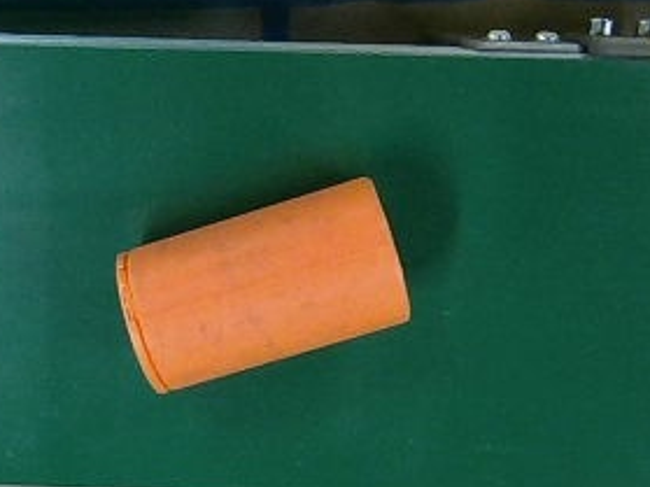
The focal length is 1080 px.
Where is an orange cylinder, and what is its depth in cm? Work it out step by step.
Position in the image: (290, 278)
Opposite edges: (126, 327), (394, 246)
Size in the image = √((394 - 126)² + (327 - 246)²) = 280 px
Actual size ≈ 8.3 cm
Distance from the camera = focal length × actual size / size in the image = 1080 × 8.3 / 280 = 32.0 cm
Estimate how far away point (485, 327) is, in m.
0.356
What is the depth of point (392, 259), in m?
0.320
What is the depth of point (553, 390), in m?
0.362
